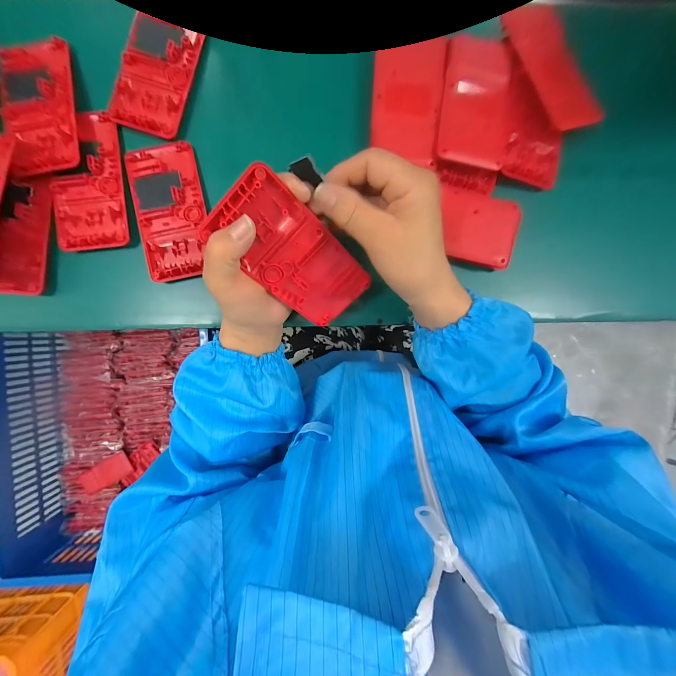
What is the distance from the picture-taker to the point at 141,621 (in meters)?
0.136

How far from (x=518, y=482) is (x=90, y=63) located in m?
0.510

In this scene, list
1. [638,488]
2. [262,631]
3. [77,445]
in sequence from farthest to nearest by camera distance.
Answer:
[77,445], [638,488], [262,631]

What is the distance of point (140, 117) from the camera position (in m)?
0.256

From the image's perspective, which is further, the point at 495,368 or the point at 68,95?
the point at 68,95

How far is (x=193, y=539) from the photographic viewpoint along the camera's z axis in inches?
6.51

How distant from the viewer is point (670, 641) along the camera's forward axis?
0.336 feet

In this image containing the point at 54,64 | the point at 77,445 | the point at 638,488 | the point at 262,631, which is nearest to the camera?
the point at 262,631

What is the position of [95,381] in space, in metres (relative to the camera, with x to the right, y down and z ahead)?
(-0.631, 0.114, 0.760)

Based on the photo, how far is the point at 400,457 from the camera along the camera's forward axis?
8.45 inches

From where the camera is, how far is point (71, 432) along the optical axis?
2.470ft

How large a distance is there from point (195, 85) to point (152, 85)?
3.7cm

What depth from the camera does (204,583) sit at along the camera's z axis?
0.153 metres

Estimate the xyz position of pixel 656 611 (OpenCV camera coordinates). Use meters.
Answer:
(0.135, 0.116, 0.124)

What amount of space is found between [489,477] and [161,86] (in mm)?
413

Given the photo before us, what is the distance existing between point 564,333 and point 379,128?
2.295ft

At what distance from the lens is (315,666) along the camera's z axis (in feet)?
0.359

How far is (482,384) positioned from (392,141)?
224 millimetres

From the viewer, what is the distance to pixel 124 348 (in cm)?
79.1

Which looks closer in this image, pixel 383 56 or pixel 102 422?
pixel 383 56

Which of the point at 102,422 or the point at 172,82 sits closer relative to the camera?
the point at 172,82

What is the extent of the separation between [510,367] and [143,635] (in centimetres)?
25.3

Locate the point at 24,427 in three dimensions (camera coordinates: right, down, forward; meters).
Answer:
(-0.734, 0.209, 0.682)
